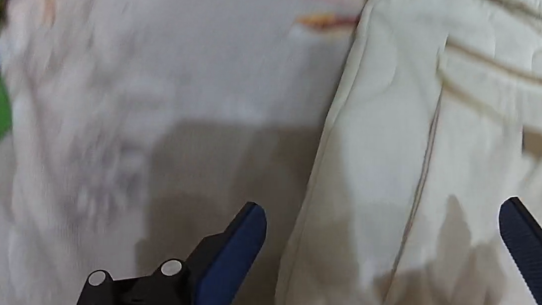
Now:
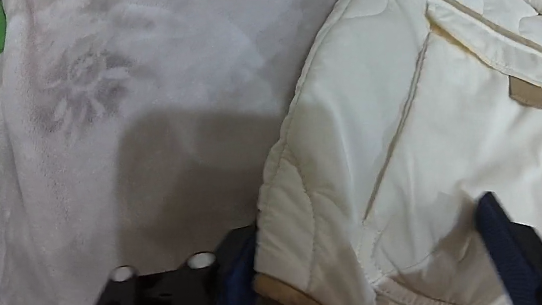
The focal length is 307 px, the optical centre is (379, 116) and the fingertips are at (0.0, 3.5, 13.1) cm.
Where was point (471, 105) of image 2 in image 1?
[484, 171]
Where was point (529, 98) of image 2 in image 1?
out of view
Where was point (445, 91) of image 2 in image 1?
[457, 161]
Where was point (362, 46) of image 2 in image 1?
[373, 128]
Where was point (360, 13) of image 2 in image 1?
[369, 88]
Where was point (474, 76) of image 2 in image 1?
[486, 137]
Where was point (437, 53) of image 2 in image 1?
[450, 117]
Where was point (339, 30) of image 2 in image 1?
[349, 113]
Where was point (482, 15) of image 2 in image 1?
[494, 57]
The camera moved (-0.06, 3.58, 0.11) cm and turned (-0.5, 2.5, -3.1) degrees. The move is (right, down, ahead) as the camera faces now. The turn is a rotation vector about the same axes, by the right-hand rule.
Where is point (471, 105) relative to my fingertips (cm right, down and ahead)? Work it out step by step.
In image 1: (484, 171)
Lens distortion: small
Corrected for the turn = (484, 171) rotated by (0.5, -2.5, 3.1) degrees = (466, 173)
Shift in y = 173 − 105 = 68 px
Pixels from centre = 173 − 116 = 57 px
Depth = (focal length × move down − pixels from centre × move ahead) ÷ shift = (307 × 3.58 − 57 × 0.11) ÷ 68 = (1099.06 − 6.27) ÷ 68 = 1092.79 ÷ 68 = 16.1 cm
Right of the camera = (x − centre x) × depth ÷ focal length = (471 − 379) × 16.1 ÷ 307 = 4.8 cm
Down from the camera = (y − centre y) × depth ÷ focal length = (105 − 116) × 16.1 ÷ 307 = -0.6 cm
From the fingertips = (right, down, depth) − fingertips = (4.8, -0.6, 16.1) − (0.0, 3.5, 13.1) = (4.8, -4.1, 3.0) cm
Would the fingertips close on that exact spot? no
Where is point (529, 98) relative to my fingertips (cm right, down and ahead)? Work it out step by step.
In image 1: out of view, so can't triangulate
Estimated depth ≈ 17.3 cm
Right of the camera ≈ 9.2 cm
Down from the camera ≈ -1.1 cm
From the fingertips = (right, down, depth) − fingertips = (9.2, -1.1, 17.3) − (0.0, 3.5, 13.1) = (9.2, -4.6, 4.2) cm
Would the fingertips close on that exact spot? no
